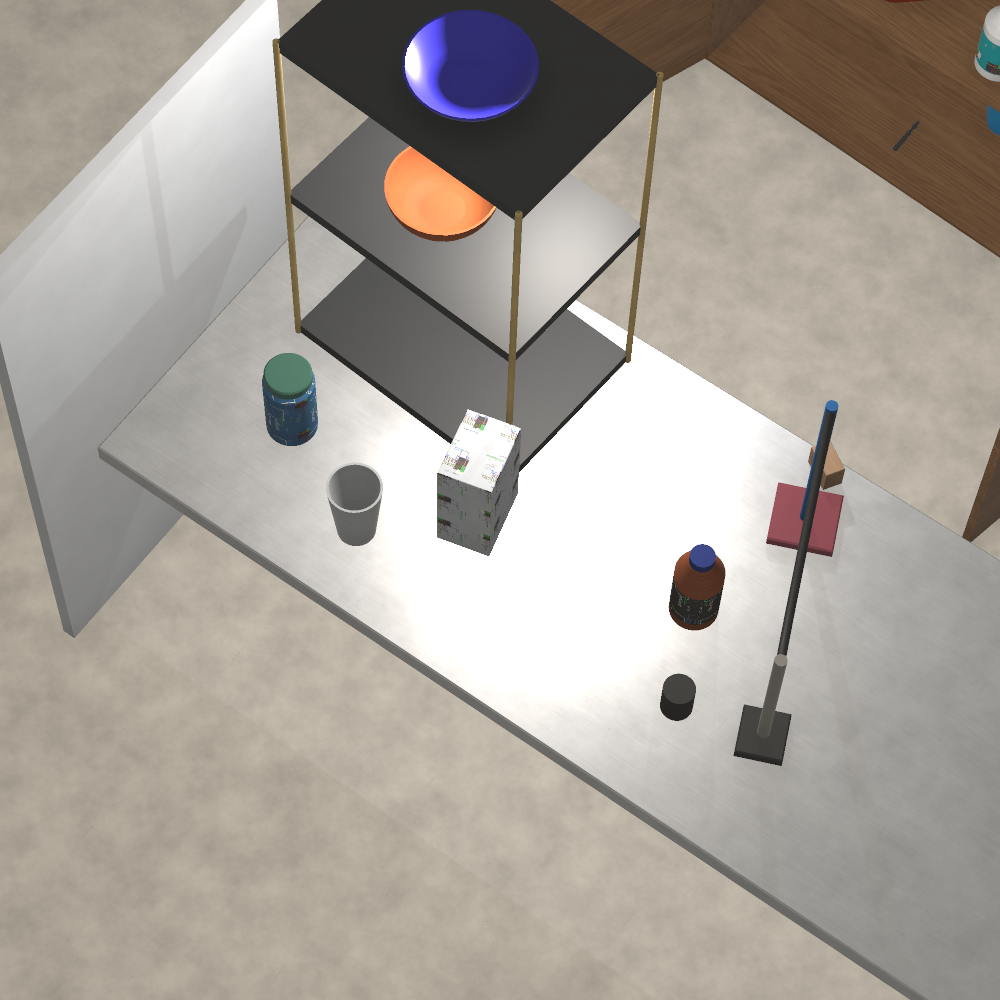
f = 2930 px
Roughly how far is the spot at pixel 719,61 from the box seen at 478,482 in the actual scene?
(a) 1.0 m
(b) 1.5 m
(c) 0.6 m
(b)
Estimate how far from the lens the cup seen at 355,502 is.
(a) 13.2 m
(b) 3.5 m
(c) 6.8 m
(b)
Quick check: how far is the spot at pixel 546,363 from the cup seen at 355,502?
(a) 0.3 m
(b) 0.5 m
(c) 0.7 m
(a)
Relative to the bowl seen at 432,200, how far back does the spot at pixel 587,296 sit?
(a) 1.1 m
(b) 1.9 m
(a)
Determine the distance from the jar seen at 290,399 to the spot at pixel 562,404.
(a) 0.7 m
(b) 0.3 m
(b)
